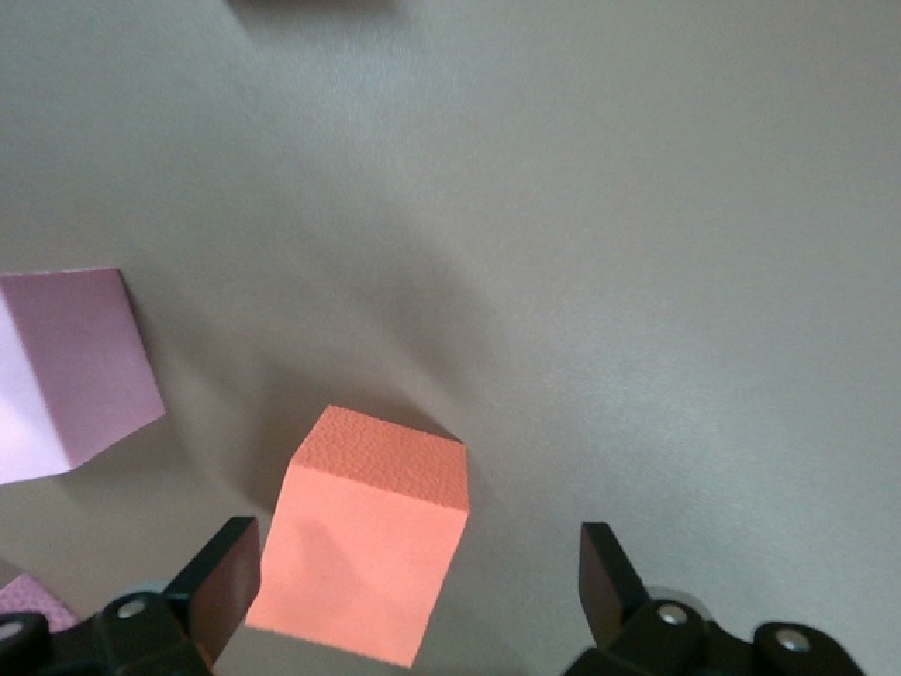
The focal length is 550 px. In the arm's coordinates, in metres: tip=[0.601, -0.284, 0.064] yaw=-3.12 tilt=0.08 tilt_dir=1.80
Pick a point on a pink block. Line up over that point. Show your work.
Pink block: at (373, 500)
Spot straight below the gripper: (422, 531)
Gap right in the image ≈ -0.015 m
Gap up in the image ≈ 0.011 m
Image right, in the arm's axes = (cos(yaw), sin(yaw)) = (cos(-3.12), sin(-3.12)) = (-1.000, -0.022)
Image up, in the arm's axes = (-sin(yaw), cos(yaw)) = (0.022, -1.000)
Move = gap right × image right + gap up × image up = -0.015 × (-1.000, -0.022) + 0.011 × (0.022, -1.000) = (0.015, -0.011) m
New position = tip + move = (0.601, -0.284) + (0.015, -0.011) = (0.616, -0.295) m
Distance to move = √(0.015² + (-0.011)²) = 0.019 m
Lined up before moving (within 0.02 m)? 0.019 < 0.02, so yes
